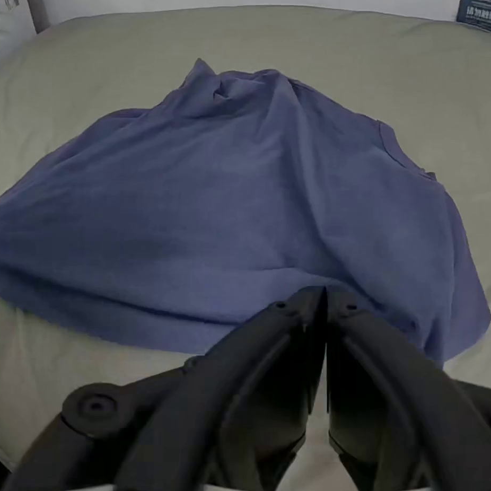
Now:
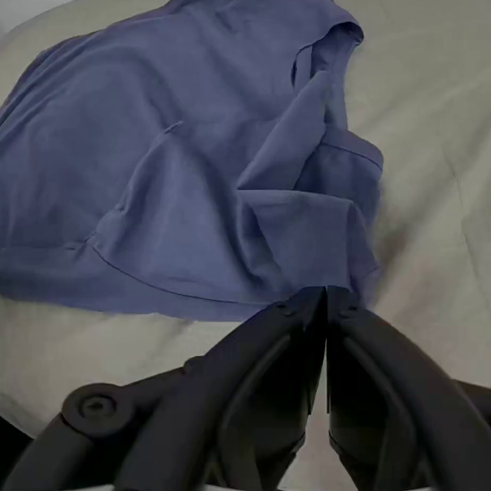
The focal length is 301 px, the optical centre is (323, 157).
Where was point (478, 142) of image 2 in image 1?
out of view
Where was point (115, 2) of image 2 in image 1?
[185, 38]
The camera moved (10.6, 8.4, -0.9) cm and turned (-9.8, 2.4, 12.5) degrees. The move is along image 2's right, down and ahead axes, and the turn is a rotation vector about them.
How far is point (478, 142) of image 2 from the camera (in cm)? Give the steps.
In image 1: out of view, so can't triangulate
Depth ≈ 22.9 cm
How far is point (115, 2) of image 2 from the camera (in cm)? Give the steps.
In image 1: (185, 38)
Lens distortion: too large to triangulate
Depth ≈ 57.4 cm
